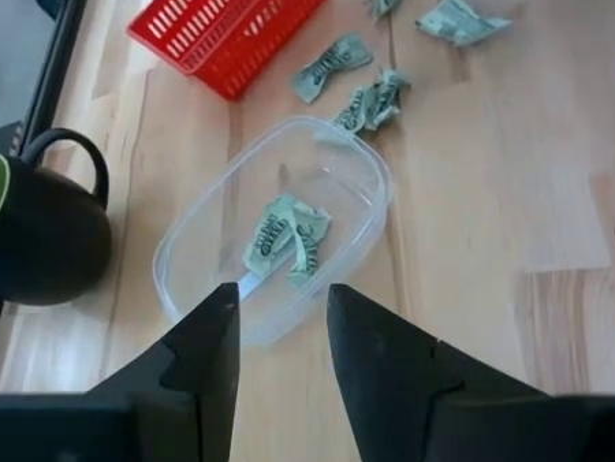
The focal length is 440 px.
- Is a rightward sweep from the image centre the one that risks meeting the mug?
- no
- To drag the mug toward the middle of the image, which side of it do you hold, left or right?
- right
